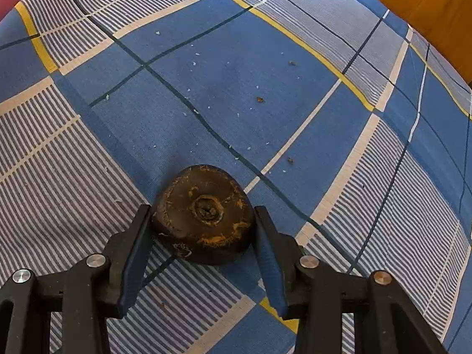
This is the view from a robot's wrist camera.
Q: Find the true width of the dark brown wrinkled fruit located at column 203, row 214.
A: 1.7 inches
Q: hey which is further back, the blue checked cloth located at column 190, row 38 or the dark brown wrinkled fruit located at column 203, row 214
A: the blue checked cloth
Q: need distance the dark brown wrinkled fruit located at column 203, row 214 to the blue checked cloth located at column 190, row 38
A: 4.9 inches
